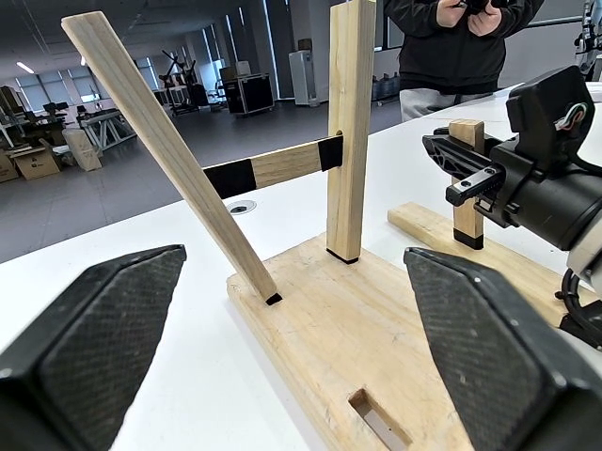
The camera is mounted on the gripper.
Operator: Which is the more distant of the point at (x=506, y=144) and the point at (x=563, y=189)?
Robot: The point at (x=506, y=144).
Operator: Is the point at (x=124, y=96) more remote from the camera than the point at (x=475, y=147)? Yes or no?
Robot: No.
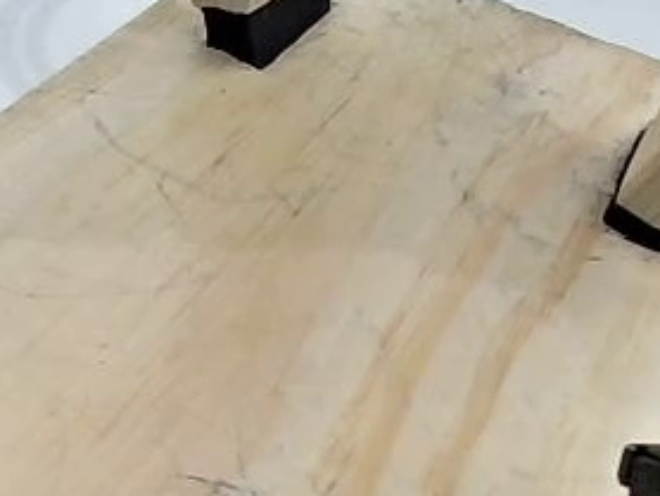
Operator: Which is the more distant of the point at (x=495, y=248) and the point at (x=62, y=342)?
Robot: The point at (x=495, y=248).
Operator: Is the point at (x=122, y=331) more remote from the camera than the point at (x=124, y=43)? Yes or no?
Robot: No.
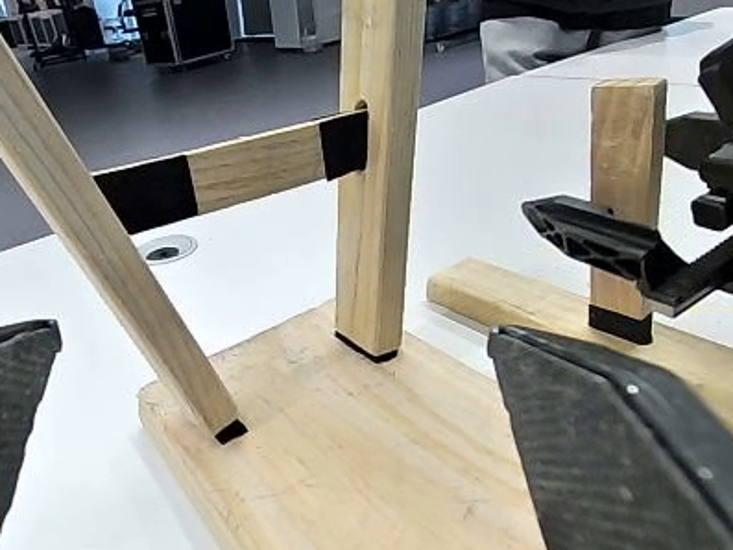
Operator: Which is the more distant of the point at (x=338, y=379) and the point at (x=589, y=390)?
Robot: The point at (x=338, y=379).
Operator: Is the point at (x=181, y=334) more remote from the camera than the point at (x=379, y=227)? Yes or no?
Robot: No.
